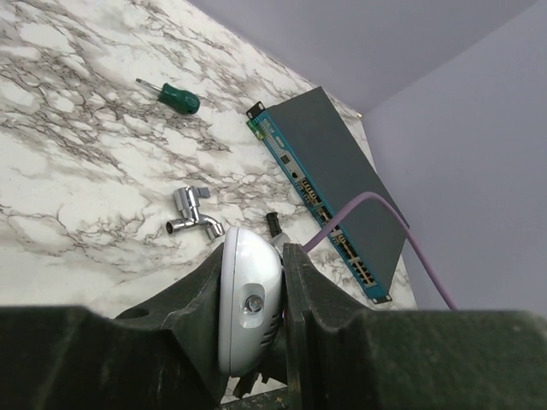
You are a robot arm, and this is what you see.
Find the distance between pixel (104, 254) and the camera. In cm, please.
36.8cm.
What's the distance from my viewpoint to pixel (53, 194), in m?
0.355m.
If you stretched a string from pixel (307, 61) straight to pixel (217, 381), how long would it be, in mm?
887mm.
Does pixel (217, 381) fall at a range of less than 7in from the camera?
Yes.
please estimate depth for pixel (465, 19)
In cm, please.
80.8cm.
